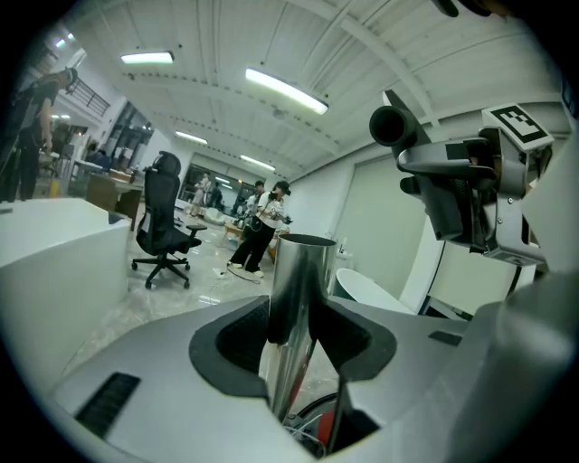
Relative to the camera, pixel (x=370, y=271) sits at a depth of 169.1cm.
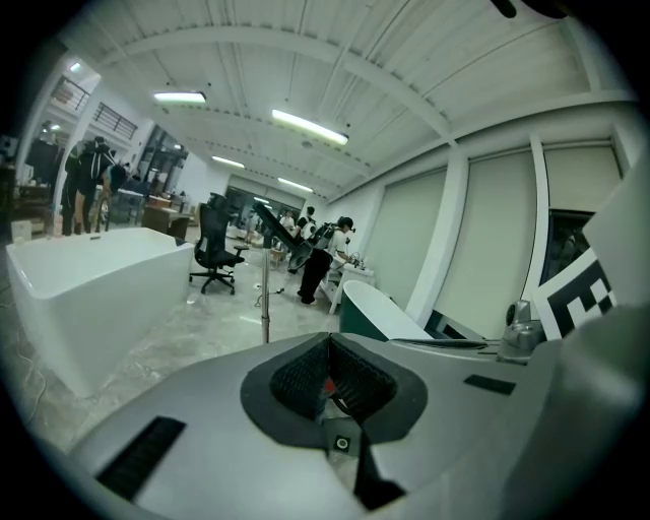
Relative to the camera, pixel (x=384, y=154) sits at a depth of 246.5cm.
